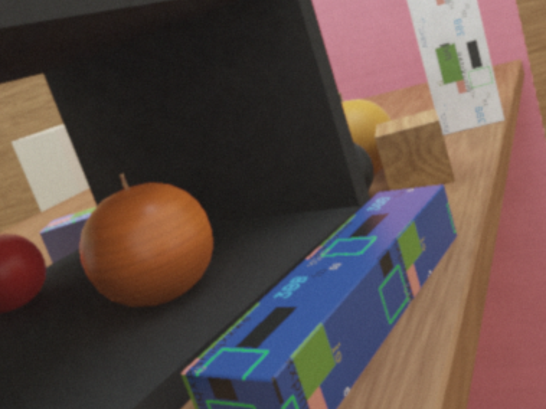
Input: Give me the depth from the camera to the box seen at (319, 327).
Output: 24.6 cm
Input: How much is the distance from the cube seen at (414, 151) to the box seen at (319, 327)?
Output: 26.9 cm
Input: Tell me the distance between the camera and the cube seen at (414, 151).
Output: 47.9 cm
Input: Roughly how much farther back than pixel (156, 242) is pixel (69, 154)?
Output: 242.4 cm
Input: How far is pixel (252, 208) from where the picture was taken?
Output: 50.1 cm
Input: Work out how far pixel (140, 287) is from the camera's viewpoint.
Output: 35.1 cm
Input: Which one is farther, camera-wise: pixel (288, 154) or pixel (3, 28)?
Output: pixel (288, 154)
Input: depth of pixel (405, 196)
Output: 36.7 cm
